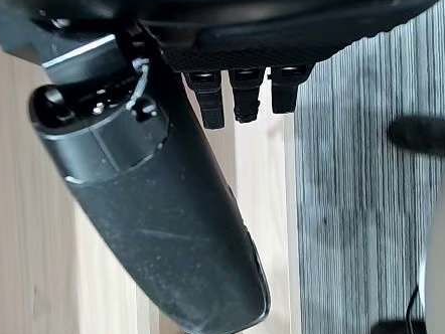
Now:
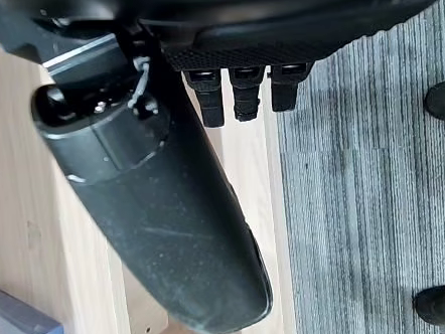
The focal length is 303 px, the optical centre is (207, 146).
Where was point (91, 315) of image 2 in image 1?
out of view
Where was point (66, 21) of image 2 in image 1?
on the gripper
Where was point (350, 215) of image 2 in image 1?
[371, 277]
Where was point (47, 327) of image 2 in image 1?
out of view
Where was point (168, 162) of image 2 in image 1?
on the gripper
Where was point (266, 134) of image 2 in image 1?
[287, 184]
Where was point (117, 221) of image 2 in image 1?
on the gripper
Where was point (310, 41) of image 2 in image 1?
on the gripper
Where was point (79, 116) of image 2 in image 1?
on the gripper
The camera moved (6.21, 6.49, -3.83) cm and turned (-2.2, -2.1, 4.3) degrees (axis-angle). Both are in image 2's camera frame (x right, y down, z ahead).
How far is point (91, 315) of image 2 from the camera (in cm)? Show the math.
In image 1: out of view, so can't triangulate
Depth ≈ 32.7 cm
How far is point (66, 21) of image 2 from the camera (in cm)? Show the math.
In image 1: it moves with the camera, so can't triangulate
Depth ≈ 5.4 cm
